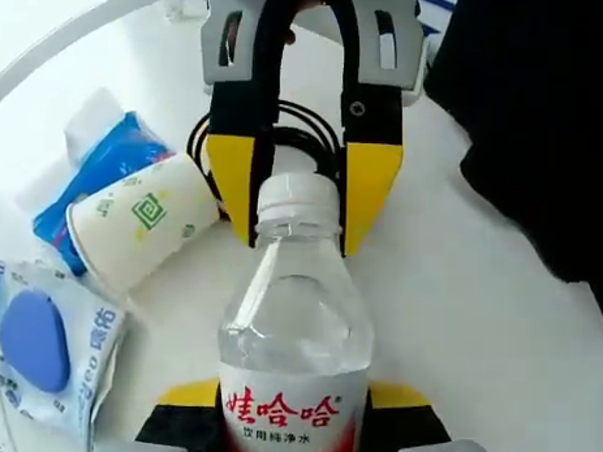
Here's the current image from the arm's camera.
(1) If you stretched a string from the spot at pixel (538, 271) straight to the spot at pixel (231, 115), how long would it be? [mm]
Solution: Estimated: 251mm.
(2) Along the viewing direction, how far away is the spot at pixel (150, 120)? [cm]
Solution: That's 28.3cm.
